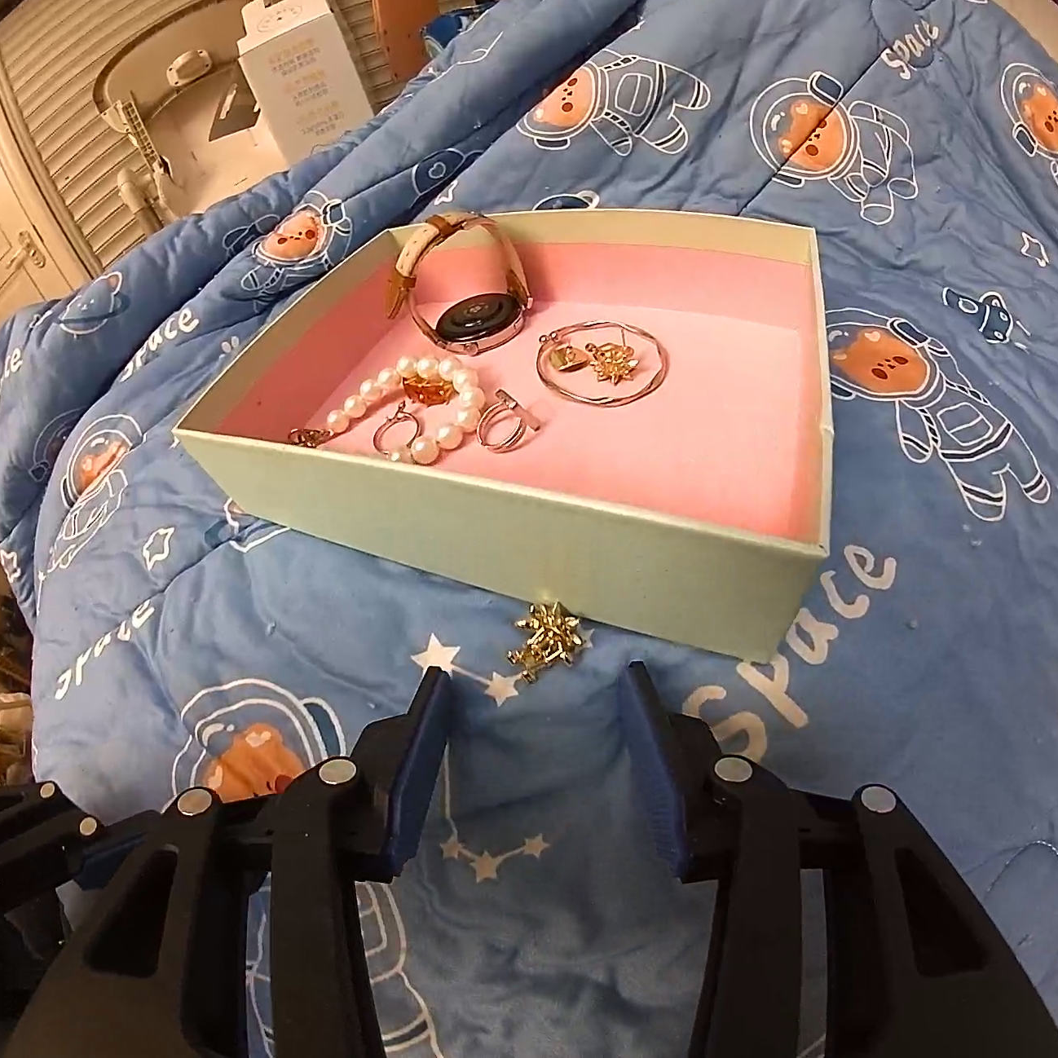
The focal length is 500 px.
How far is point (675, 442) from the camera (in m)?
0.155
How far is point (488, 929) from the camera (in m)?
0.088
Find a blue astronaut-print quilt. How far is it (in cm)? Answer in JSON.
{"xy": [947, 651], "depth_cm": 9.8}
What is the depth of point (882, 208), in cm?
18.1
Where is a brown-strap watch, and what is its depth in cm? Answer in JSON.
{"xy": [470, 317], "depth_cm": 20.4}
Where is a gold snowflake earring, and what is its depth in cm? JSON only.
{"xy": [548, 639], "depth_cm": 12.4}
